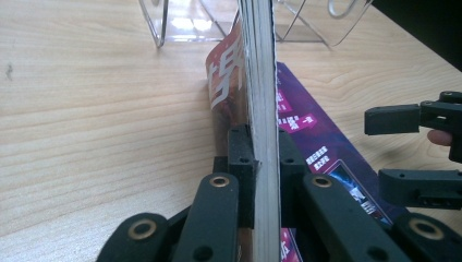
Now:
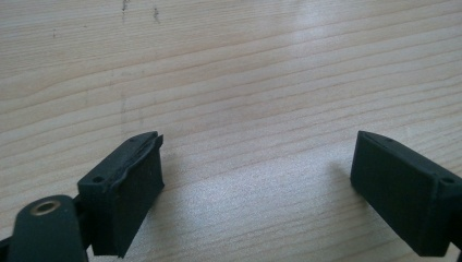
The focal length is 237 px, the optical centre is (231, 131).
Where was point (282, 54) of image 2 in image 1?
[128, 116]
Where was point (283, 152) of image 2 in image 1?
[110, 198]
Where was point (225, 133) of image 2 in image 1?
[58, 185]
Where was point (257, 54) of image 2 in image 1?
[106, 115]
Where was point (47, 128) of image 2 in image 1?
out of view
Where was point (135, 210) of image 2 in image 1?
on the gripper
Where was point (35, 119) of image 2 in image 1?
out of view
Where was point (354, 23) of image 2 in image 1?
[191, 95]
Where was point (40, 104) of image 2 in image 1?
out of view
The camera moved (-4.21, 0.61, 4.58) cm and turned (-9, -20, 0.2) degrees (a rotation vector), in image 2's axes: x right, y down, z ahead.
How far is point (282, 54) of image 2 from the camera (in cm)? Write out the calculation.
Match in image 1: (128, 116)
Lens distortion: small
Corrected for the turn = (128, 116) rotated by (9, 20, -0.2) degrees = (215, 81)
Shift in x = 215 - 282 = -67 px
Pixels from centre = 215 - 231 = -16 px
Depth = (focal length * move right - pixels from centre * move ahead) / shift = (237 * (-4.21) - (-16) * 4.58) / (-67) = (-997.77 - (-73.28)) / (-67) = -924.49 / (-67) = 13.8 cm
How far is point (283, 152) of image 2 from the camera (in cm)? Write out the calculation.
Match in image 1: (110, 198)
Lens distortion: small
Corrected for the turn = (110, 198) rotated by (9, 20, -0.2) degrees = (204, 154)
Shift in x = 204 - 283 = -79 px
Pixels from centre = 204 - 231 = -27 px
Depth = (focal length * move right - pixels from centre * move ahead) / shift = (237 * (-4.21) - (-27) * 4.58) / (-79) = (-997.77 - (-123.66)) / (-79) = -874.11 / (-79) = 11.1 cm
